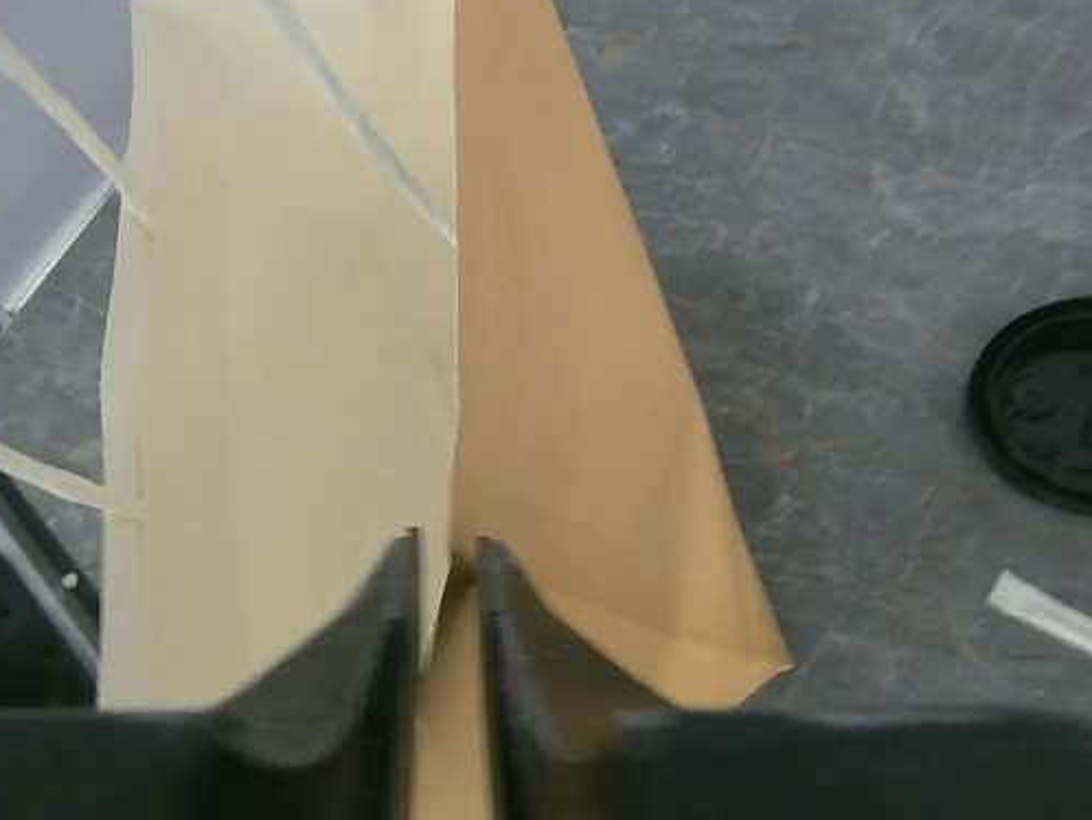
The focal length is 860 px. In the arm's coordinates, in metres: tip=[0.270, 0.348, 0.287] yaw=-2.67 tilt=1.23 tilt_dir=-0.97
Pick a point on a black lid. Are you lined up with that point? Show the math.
Black lid: pixel (1066, 391)
Where the gripper would land if lowered straight down: (664, 670)
Gap right in the image ≈ 0.177 m
Gap up in the image ≈ 0.104 m
Image right, in the arm's axes = (cos(yaw), sin(yaw)) = (cos(-2.67), sin(-2.67)) = (-0.891, -0.454)
Image up, in the arm's axes = (-sin(yaw), cos(yaw)) = (0.454, -0.891)
Move = gap right × image right + gap up × image up = 0.177 × (-0.891, -0.454) + 0.104 × (0.454, -0.891) = (-0.110, -0.173) m
New position = tip + move = (0.270, 0.348) + (-0.110, -0.173) = (0.160, 0.175) m
Distance to move = √((-0.110)² + (-0.173)²) = 0.205 m
Lined up (within 0.02 m)? 0.205 ≥ 0.02, so no
